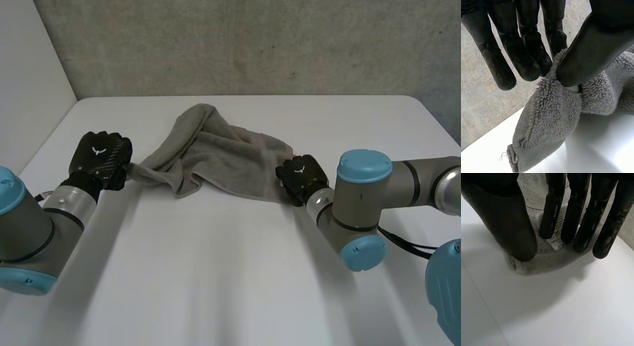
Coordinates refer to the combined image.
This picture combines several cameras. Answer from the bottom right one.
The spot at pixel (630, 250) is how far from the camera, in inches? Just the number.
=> 18.3
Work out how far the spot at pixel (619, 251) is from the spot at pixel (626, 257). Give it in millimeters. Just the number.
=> 27
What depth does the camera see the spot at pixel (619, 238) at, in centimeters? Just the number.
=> 51.0
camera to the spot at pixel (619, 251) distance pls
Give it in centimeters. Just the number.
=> 39.3
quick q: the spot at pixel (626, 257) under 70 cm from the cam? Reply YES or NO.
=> YES
